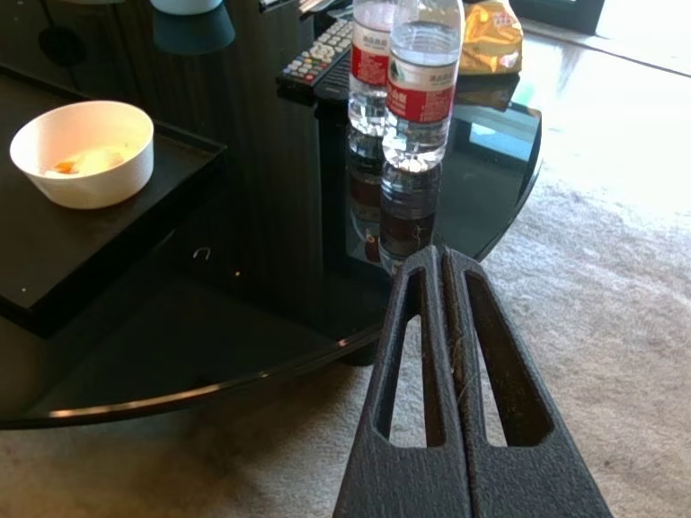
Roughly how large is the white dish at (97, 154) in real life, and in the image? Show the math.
True span ≈ 12.0 cm
Edges: (10, 154), (153, 154)
Span in pixels = 153 - 10 = 143 px
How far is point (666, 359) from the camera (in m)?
1.012
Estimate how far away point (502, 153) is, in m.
0.630
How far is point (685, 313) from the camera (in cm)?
108.6
